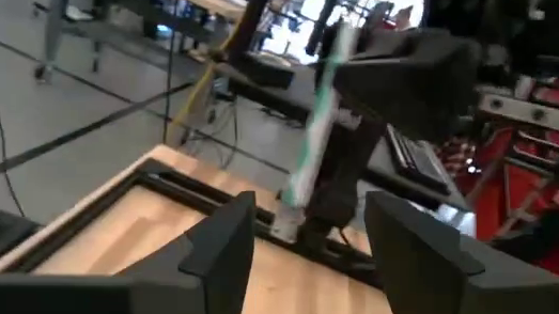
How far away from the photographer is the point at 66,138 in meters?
2.141

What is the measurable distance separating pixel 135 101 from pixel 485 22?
307.4cm

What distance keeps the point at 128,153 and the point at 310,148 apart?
7.506 feet

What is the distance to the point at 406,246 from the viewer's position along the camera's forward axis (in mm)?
81

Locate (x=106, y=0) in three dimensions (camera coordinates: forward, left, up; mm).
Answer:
(3107, 1577, 1427)

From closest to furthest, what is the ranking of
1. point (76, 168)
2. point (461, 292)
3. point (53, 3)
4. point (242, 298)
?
point (461, 292) < point (242, 298) < point (76, 168) < point (53, 3)

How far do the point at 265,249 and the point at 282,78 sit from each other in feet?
1.549

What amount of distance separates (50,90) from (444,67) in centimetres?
301.1

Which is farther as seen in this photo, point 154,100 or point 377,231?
point 154,100

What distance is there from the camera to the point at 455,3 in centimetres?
21.8

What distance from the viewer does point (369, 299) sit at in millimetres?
655

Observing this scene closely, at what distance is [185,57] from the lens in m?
3.572

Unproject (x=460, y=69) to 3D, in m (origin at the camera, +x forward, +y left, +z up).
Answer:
(0.186, -0.099, 0.048)

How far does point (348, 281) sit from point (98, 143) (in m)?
2.036

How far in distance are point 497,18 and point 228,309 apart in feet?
0.737

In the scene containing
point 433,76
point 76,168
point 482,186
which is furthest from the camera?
point 482,186

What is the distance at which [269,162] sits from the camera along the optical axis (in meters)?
2.913

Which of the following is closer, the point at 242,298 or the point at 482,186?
the point at 242,298

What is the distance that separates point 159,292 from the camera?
0.133ft

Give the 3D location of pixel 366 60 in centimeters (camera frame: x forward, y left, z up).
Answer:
(17.5, -4.4, 5.0)

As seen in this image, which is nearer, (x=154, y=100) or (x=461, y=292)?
(x=461, y=292)

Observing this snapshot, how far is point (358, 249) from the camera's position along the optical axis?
749 mm

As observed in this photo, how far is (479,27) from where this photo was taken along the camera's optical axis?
212 mm
